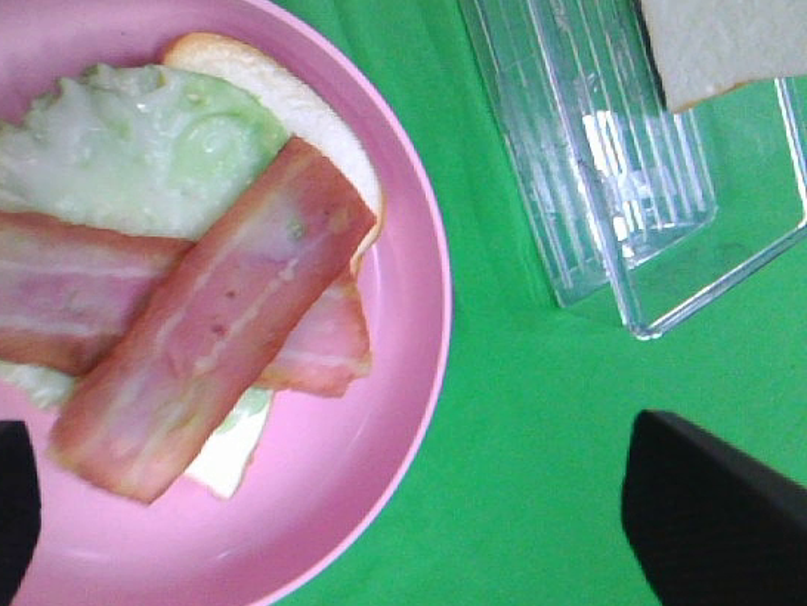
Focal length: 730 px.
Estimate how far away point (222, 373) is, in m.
0.233
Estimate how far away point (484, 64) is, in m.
0.312
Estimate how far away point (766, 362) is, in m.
0.414
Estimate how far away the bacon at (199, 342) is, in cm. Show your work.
Real span ≈ 12.4 cm
Opposite edges: (87, 480), (339, 171)
Span in the image = √((339 − 87)² + (480 − 171)²) = 399 px
Depth = focal length × real span / span in the image = 730 × 12.4 / 399 = 22.7 cm
